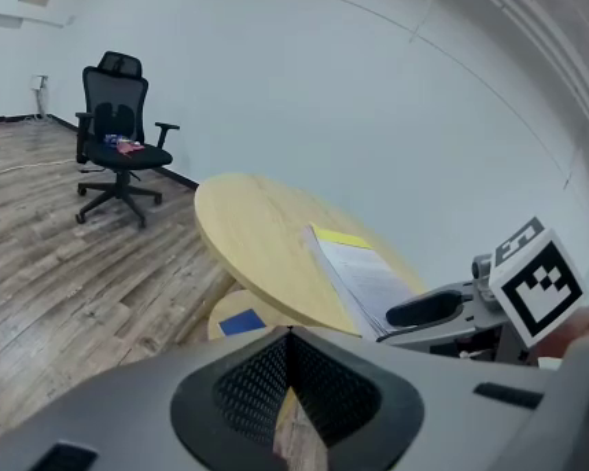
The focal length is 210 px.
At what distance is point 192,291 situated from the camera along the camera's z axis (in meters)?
1.029

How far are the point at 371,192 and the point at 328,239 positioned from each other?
5.173ft

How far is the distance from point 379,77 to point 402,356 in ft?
6.587

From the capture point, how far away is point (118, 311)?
731 millimetres

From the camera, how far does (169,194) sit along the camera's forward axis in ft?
5.587

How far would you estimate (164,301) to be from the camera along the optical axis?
898mm

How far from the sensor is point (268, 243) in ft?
1.068

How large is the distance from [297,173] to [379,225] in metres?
0.922

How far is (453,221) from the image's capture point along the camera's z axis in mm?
1803

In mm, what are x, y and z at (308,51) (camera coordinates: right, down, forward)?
(126, -1523, 1373)

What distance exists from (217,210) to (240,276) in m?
0.149

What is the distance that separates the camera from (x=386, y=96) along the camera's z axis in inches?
57.37

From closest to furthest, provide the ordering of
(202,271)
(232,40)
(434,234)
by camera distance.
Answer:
(202,271) → (232,40) → (434,234)

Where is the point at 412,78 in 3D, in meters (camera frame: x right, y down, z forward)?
(1.005, -1.308, 1.362)

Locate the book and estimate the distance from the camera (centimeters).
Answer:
(363, 275), 34.6 centimeters

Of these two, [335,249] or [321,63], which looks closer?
[335,249]

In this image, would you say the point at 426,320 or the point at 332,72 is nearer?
the point at 426,320

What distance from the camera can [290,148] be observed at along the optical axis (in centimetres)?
172.8
